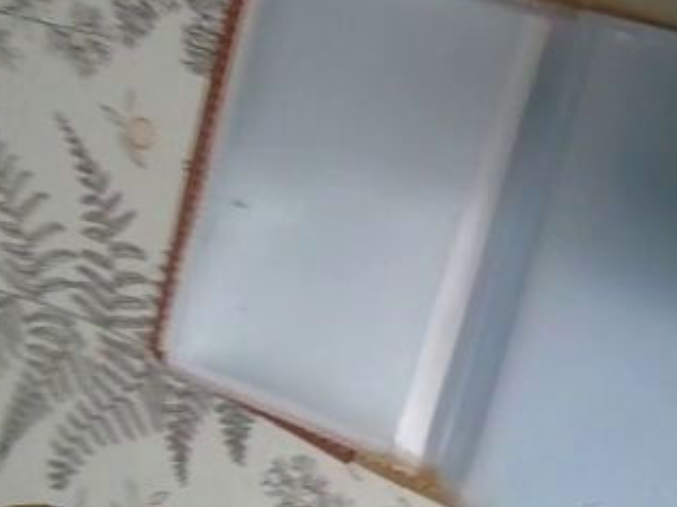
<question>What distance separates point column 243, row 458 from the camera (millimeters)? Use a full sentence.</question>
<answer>Point column 243, row 458 has a depth from the camera of 204 mm.</answer>
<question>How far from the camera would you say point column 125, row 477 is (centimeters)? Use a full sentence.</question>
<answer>Relative to the camera, point column 125, row 477 sits at a depth of 22.5 cm.</answer>
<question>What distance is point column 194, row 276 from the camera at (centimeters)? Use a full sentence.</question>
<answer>Measured from the camera, point column 194, row 276 is 18.7 cm away.</answer>
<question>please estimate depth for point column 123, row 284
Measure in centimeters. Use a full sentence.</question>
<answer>Point column 123, row 284 has a depth from the camera of 21.8 cm.</answer>
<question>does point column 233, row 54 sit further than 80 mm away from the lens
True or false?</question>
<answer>true</answer>
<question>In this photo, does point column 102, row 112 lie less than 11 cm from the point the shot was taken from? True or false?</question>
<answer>false</answer>
